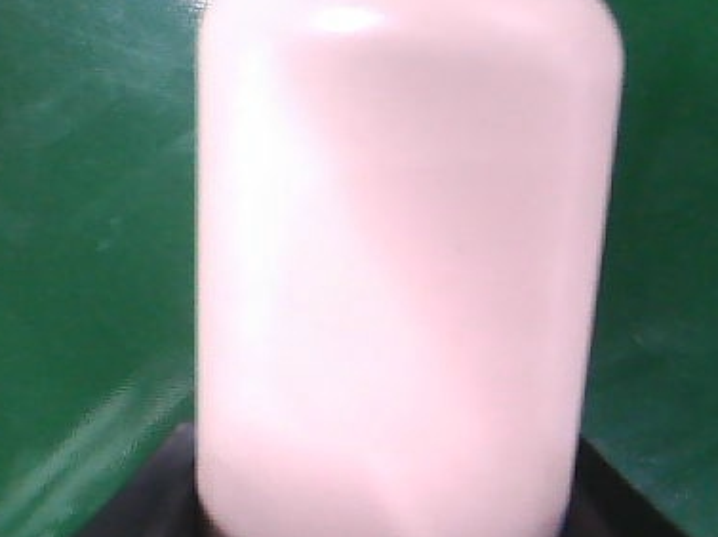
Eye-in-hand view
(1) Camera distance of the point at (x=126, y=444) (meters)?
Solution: Roughly 0.247 meters
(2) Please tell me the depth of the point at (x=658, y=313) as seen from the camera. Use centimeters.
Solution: Roughly 21.8 centimeters
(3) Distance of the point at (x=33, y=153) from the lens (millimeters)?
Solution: Roughly 225 millimeters
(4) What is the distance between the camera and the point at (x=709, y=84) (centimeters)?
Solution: Roughly 20.1 centimeters
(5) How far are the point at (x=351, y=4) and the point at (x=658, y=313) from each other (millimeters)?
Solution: Roughly 156 millimeters
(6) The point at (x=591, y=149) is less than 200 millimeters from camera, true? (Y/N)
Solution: Y
